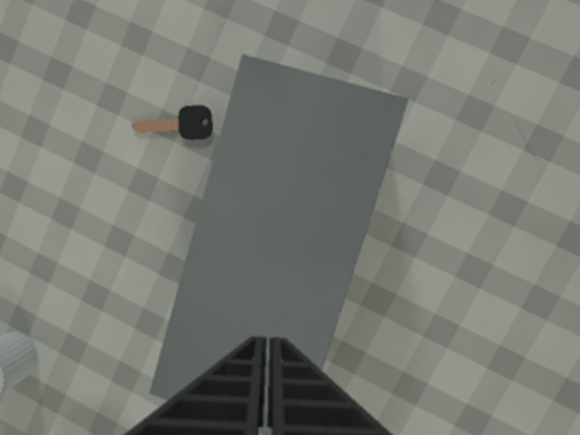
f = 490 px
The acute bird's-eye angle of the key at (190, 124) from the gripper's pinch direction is 4°.
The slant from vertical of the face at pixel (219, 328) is 90°.
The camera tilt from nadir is 8°.
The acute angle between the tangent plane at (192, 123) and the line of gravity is 90°.
